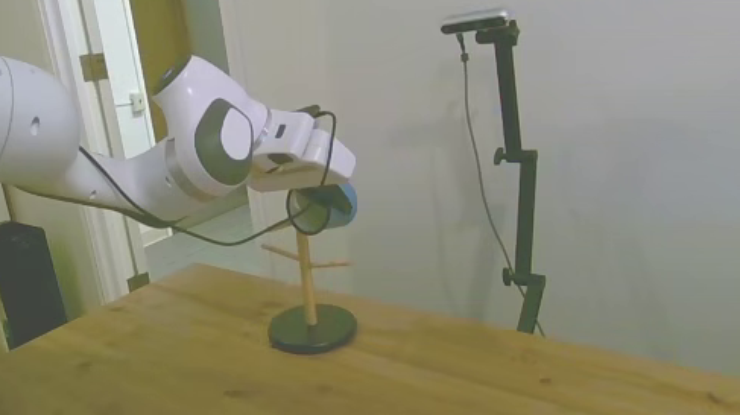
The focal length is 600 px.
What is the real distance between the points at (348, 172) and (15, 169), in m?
0.409
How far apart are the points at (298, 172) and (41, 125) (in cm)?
38.2
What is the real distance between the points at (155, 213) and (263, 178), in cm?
19.6
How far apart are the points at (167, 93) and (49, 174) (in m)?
0.198
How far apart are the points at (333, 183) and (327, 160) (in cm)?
10.9
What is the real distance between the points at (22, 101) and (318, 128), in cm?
37.6
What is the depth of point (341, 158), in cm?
77.0
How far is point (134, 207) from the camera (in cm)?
72.5
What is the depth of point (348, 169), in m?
0.776
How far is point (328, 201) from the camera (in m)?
0.902
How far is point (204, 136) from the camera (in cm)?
66.6
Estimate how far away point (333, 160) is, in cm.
76.2
